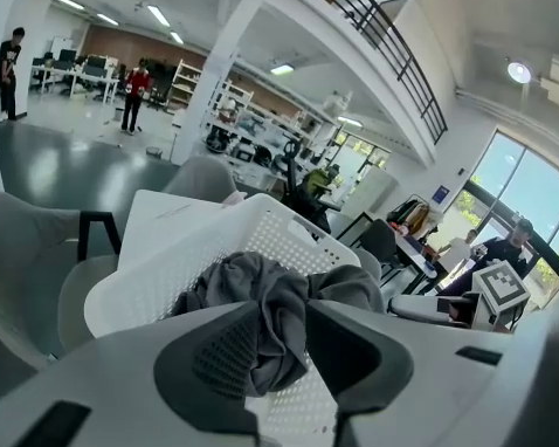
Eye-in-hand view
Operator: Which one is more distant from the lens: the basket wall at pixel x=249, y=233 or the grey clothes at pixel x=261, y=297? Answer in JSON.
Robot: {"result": "basket wall"}
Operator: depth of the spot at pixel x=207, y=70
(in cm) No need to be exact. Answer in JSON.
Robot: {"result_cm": 158}
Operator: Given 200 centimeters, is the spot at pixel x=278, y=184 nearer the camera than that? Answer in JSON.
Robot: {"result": false}
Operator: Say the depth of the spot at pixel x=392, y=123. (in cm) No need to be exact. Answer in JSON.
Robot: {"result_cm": 292}
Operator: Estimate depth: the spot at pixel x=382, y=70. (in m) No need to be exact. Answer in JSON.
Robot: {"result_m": 1.99}
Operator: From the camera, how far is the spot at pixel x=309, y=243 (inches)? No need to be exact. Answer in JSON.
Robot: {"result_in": 15}
